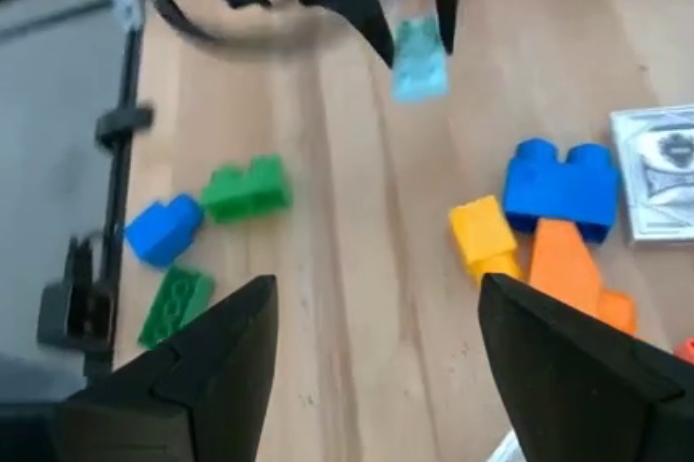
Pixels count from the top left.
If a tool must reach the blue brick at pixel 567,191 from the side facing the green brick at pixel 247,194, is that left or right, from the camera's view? Left
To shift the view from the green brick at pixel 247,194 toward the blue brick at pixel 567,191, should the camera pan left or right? Right
